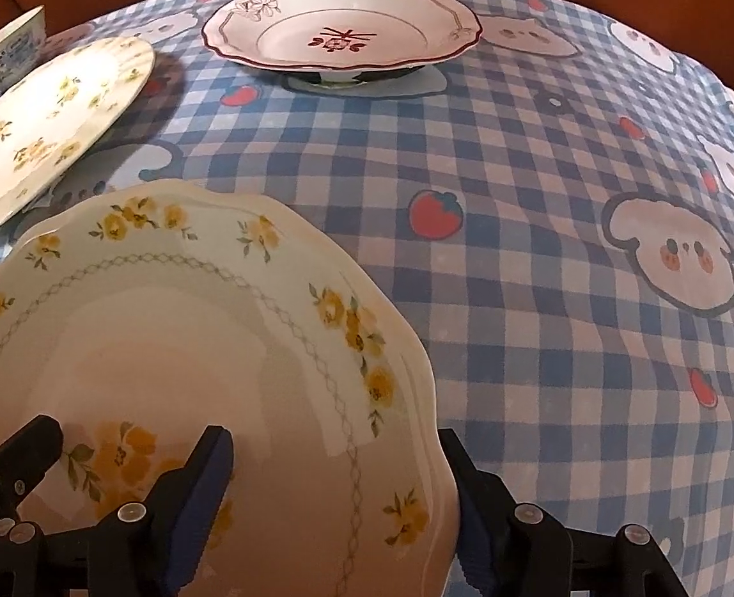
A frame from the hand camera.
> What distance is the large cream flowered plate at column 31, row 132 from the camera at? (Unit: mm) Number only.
195
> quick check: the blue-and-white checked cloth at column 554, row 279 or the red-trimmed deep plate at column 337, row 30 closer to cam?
blue-and-white checked cloth
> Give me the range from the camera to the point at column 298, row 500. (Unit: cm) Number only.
10.7
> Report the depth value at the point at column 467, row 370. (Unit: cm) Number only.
13.7
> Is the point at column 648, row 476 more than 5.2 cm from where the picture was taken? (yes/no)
Yes
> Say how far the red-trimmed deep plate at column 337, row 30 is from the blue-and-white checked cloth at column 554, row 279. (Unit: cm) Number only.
22.0
